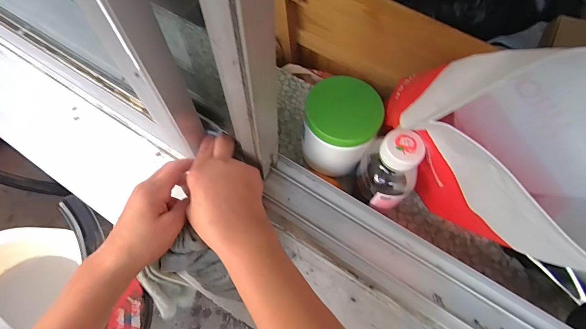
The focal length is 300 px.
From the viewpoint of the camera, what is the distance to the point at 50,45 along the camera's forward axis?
372mm

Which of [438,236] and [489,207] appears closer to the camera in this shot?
[489,207]

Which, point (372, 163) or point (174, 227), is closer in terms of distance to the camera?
point (174, 227)

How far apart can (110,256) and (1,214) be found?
4.319 ft

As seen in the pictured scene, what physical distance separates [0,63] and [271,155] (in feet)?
1.510

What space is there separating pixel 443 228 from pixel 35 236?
2.786 feet

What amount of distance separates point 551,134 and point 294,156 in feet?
0.907

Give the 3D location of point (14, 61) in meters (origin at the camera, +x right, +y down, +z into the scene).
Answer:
(-0.434, -0.162, 0.467)

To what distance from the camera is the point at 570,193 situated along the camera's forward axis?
0.238m

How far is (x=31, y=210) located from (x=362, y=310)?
1326 mm

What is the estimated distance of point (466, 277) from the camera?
0.322 m

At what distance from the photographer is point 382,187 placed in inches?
12.83

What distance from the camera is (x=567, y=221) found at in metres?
0.246

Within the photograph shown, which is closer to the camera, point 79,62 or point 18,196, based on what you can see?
point 79,62

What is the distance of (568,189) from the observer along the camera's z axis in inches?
9.37

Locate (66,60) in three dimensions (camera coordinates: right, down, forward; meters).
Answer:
(-0.274, -0.126, 0.363)

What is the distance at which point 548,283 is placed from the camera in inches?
13.22

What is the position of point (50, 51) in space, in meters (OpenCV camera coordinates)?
(-0.299, -0.139, 0.369)

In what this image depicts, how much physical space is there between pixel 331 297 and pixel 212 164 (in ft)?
0.661

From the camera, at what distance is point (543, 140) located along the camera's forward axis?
23.3 centimetres

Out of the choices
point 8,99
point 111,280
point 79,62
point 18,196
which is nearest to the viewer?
point 111,280

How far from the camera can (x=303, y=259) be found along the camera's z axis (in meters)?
0.361

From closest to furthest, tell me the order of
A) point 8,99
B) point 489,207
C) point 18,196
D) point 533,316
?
point 489,207, point 533,316, point 8,99, point 18,196
